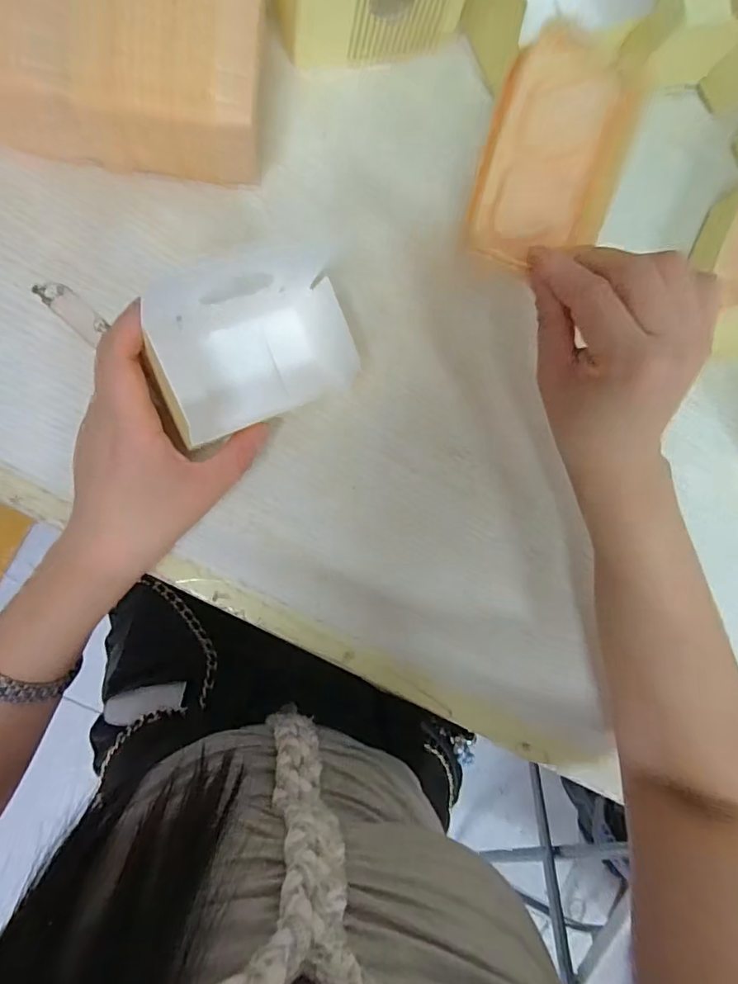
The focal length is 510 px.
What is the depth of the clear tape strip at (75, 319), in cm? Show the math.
Edges: (35, 284), (99, 341)
Physical size ≈ 5.1 cm
Apparent size = √((99 − 35)² + (341 − 284)²) = 86 px
Depth = focal length × physical size ÷ apparent size = 510 × 5.1 ÷ 86 = 30.2 cm
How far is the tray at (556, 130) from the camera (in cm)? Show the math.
Edges: (588, 37), (514, 269)
Physical size ≈ 12.2 cm
Apparent size = √((588 − 514)² + (269 − 37)²) = 244 px
Depth = focal length × physical size ÷ apparent size = 510 × 12.2 ÷ 244 = 25.5 cm
